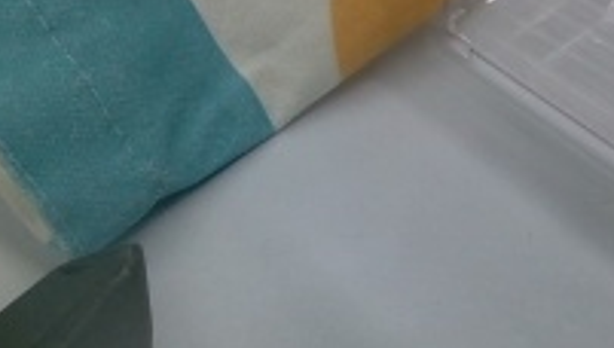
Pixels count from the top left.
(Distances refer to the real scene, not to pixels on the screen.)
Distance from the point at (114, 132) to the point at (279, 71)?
4.5 cm
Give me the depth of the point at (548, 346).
13.8 cm
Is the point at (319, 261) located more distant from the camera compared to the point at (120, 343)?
yep
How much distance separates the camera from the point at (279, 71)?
17.6 cm
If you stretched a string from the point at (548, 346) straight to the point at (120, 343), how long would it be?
9.3 cm
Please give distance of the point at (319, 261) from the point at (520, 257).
4.7 cm
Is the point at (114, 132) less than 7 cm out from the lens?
nope
